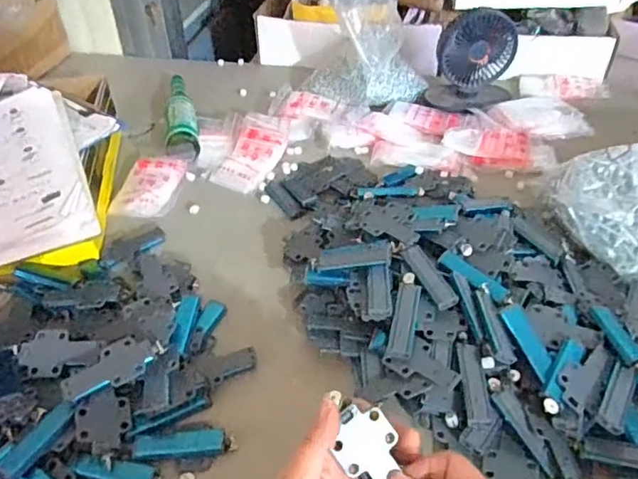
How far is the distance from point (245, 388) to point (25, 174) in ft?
1.08

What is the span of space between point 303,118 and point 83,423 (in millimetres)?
558

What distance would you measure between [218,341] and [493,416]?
0.886 feet

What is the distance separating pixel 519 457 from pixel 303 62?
31.59 inches

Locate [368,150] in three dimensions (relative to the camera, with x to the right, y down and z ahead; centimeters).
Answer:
(7.5, -13.4, 81.5)

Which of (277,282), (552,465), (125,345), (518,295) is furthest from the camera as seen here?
(277,282)

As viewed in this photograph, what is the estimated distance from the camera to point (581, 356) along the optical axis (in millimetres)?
499

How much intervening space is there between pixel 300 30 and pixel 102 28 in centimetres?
41.3

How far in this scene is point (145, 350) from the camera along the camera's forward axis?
49.6 cm

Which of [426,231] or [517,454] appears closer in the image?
[517,454]

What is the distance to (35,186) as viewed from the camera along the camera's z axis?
570mm

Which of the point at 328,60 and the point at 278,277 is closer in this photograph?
the point at 278,277

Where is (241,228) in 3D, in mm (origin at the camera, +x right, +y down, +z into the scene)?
(-98, -16, 694)

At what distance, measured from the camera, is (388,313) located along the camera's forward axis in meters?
0.53

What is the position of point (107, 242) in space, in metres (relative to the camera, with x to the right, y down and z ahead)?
(-0.258, 0.002, 0.672)

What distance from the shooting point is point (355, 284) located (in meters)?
0.56

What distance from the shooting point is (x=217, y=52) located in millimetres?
1373

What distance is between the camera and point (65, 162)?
0.60 meters

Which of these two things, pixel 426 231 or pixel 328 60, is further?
pixel 328 60

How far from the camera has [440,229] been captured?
0.60 meters

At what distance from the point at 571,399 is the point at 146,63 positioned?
3.198 ft

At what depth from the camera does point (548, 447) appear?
18.26 inches

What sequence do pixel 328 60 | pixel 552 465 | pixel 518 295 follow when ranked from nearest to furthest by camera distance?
pixel 552 465
pixel 518 295
pixel 328 60
